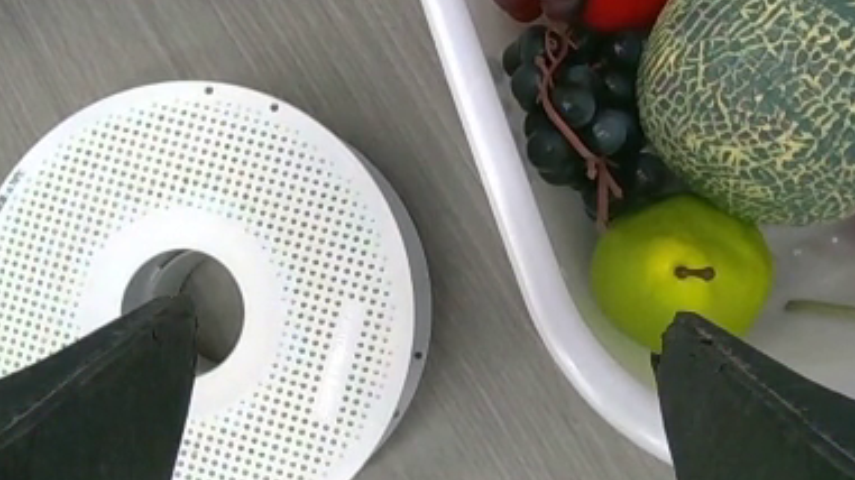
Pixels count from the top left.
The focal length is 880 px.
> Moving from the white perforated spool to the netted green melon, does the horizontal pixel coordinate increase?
Yes
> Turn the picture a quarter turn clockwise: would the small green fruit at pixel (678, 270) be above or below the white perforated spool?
Below
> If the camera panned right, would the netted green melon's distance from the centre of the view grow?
No
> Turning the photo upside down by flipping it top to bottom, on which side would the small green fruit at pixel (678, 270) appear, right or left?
Right
